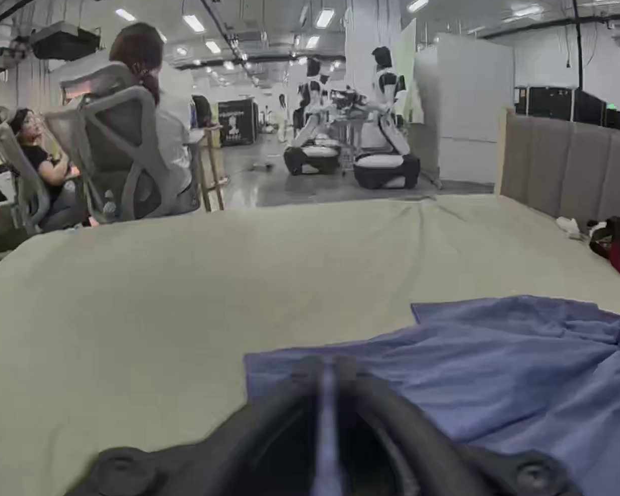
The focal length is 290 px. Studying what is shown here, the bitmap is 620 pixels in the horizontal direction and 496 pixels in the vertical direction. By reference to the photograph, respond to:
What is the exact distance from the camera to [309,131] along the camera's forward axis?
11.825 feet

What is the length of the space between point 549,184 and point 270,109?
22.505 feet

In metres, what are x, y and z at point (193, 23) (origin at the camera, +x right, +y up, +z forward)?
(-2.987, 5.497, 5.297)

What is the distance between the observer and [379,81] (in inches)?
100.85

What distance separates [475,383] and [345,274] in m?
0.32

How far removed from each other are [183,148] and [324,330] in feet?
3.53

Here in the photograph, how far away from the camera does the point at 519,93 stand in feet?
11.02

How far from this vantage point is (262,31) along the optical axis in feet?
19.78

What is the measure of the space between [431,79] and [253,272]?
133.14 inches

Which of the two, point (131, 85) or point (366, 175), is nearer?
point (131, 85)

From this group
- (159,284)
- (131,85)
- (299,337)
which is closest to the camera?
(299,337)

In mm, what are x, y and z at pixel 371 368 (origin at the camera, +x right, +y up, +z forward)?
(75, -151, 333)

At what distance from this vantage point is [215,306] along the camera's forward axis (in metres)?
0.47

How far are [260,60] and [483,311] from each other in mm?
7852

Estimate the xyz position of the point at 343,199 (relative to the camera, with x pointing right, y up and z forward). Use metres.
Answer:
(0.324, 0.472, 2.743)

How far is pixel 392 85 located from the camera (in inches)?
98.50

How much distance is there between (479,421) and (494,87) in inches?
140.66

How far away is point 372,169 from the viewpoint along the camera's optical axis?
2.87 meters

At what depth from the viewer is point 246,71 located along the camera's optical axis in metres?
6.39

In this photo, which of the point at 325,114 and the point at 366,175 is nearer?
the point at 366,175

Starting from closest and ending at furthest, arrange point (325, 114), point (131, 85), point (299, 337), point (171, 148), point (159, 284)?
point (299, 337) → point (159, 284) → point (131, 85) → point (171, 148) → point (325, 114)

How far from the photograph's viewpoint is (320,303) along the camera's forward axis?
1.554 ft

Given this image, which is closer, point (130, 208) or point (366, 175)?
point (130, 208)
